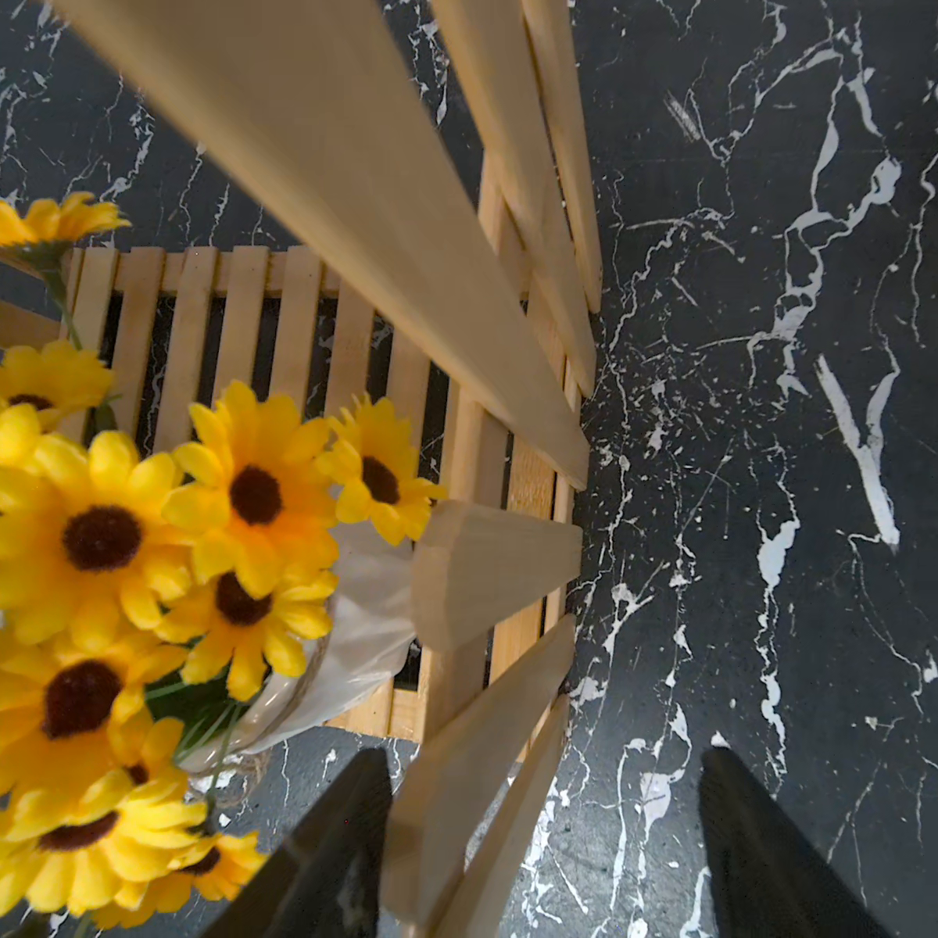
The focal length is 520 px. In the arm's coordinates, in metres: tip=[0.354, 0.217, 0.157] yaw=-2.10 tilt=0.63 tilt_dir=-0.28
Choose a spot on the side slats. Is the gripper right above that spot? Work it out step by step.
Side slats: at (467, 813)
Spot straight below the gripper: (606, 646)
Error right in the picture ~ -0.016 m
Error up in the picture ~ -0.008 m
Picture right, in the arm's axes = (cos(yaw), sin(yaw)) = (cos(-2.10), sin(-2.10)) = (-0.505, -0.863)
Picture up, in the arm's axes = (-sin(yaw), cos(yaw)) = (0.863, -0.505)
Move = error right * picture right + error up * picture up = -0.016 * (-0.505, -0.863) + (-0.008) * (0.863, -0.505) = (0.001, 0.018) m
Goal = tip + move = (0.354, 0.217) + (0.001, 0.018) = (0.355, 0.235) m
Length of the move = sqrt(0.001**2 + 0.018**2) = 0.018 m
Lined up (within 0.02 m)? 0.018 < 0.02, so yes
